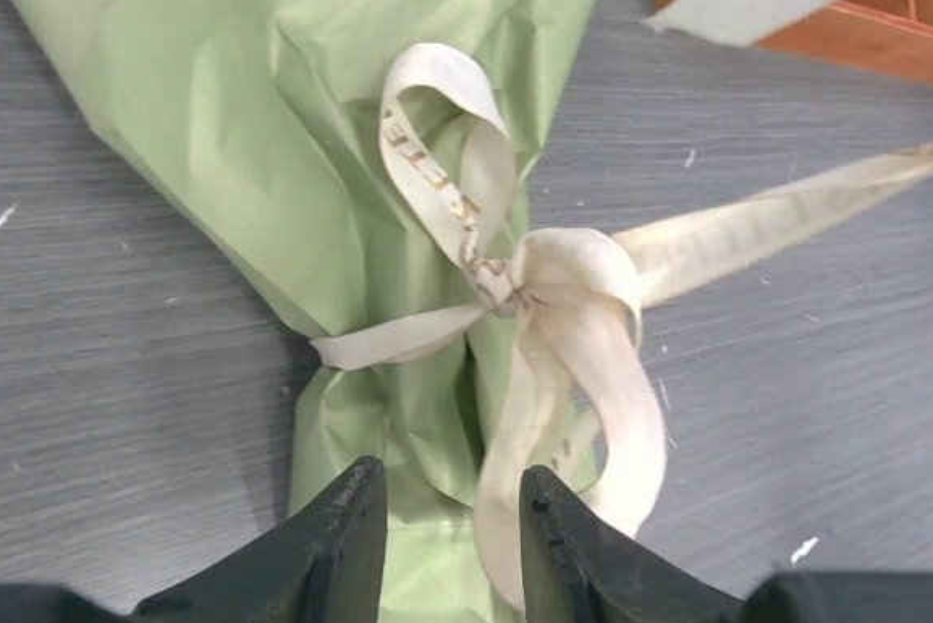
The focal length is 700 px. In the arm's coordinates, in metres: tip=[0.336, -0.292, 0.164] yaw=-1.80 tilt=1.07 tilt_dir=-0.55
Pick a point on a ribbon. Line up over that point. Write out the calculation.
Ribbon: pixel (578, 280)
Spot straight below the gripper: (268, 471)
Gap right in the picture ~ 0.037 m
Gap up in the picture ~ 0.049 m
Picture right, in the arm's axes = (cos(yaw), sin(yaw)) = (cos(-1.80), sin(-1.80)) = (-0.227, -0.974)
Picture up, in the arm's axes = (-sin(yaw), cos(yaw)) = (0.974, -0.227)
Move = gap right * picture right + gap up * picture up = 0.037 * (-0.227, -0.974) + 0.049 * (0.974, -0.227) = (0.039, -0.047) m
New position = tip + move = (0.336, -0.292) + (0.039, -0.047) = (0.375, -0.339) m
Distance to move = sqrt(0.039**2 + (-0.047)**2) = 0.061 m
Lined up already (within 0.02 m)? 0.061 >= 0.02, so no
